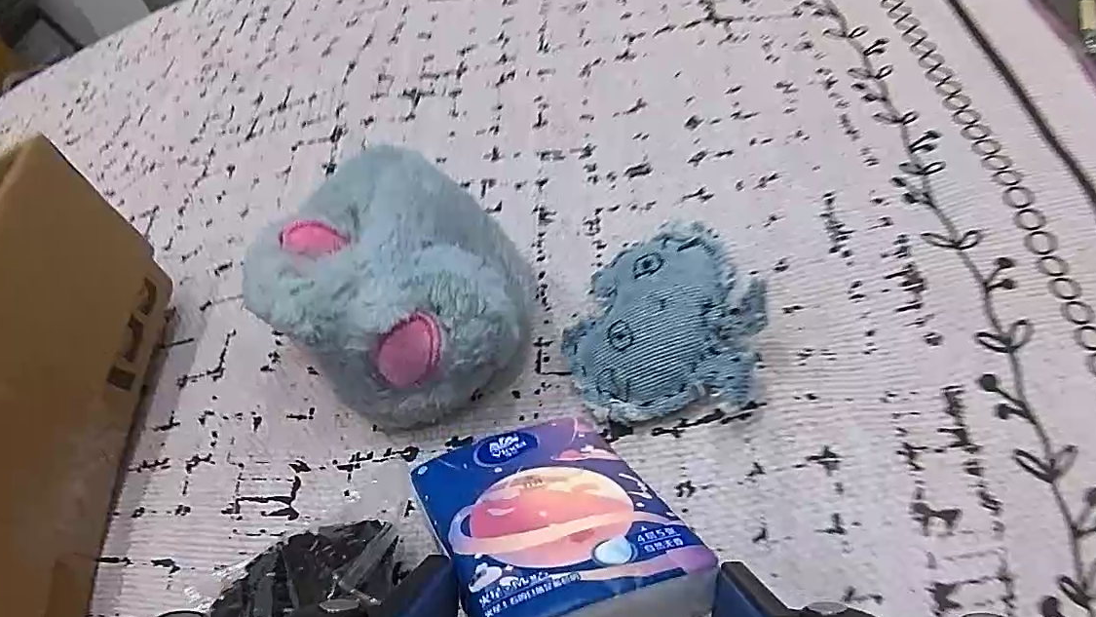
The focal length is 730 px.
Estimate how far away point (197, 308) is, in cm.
28.7
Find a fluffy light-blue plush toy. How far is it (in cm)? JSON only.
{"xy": [404, 290], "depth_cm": 18.9}
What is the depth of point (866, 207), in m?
0.241
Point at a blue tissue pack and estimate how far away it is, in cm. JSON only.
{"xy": [577, 563], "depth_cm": 13.0}
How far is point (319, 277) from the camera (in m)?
0.198
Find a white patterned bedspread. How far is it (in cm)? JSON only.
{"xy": [1015, 404], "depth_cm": 18.8}
